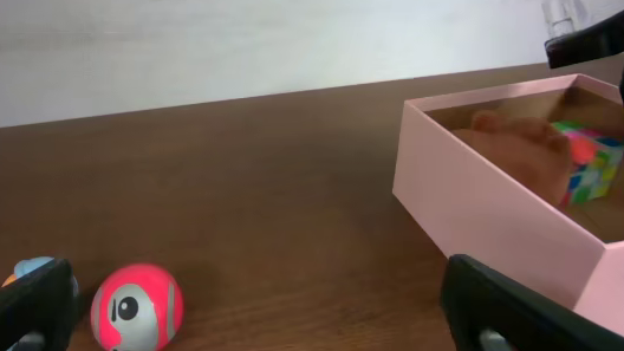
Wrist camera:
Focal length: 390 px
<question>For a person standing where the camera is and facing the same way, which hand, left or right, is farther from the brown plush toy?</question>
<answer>left</answer>
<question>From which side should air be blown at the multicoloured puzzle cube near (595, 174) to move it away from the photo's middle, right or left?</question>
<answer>left</answer>
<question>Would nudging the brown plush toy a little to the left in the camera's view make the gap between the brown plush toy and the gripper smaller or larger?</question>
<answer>smaller</answer>
